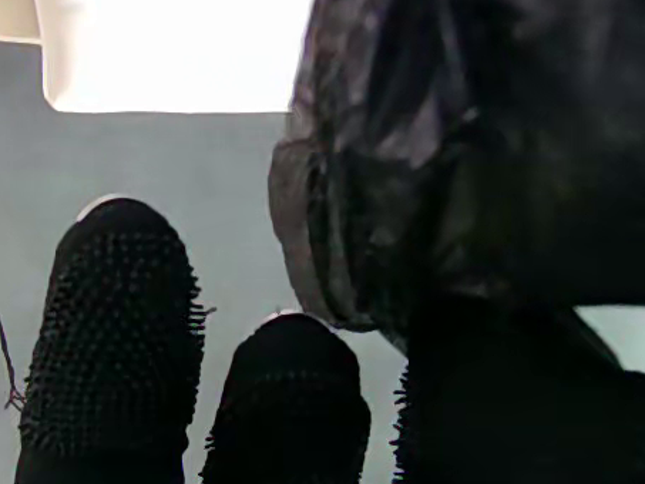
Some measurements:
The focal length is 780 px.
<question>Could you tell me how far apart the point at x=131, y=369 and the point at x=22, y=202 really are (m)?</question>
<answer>0.410 m</answer>
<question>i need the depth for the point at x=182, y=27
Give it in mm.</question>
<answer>564 mm</answer>
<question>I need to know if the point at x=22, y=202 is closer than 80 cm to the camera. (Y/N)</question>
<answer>Y</answer>
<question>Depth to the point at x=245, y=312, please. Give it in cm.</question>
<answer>54.9 cm</answer>
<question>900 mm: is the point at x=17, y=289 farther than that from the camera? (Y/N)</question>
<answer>N</answer>
